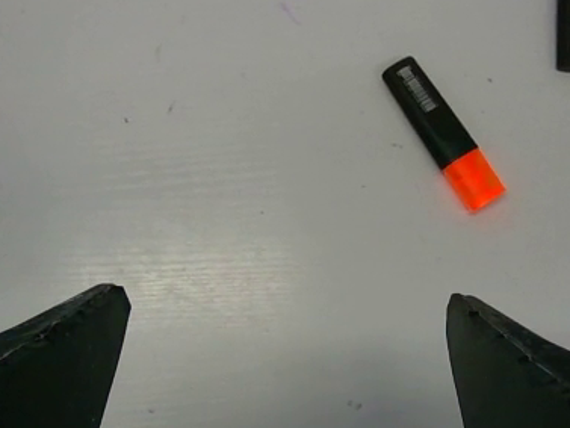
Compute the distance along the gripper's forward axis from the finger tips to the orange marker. about 19.2 centimetres
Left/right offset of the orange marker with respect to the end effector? right: 8.9 centimetres
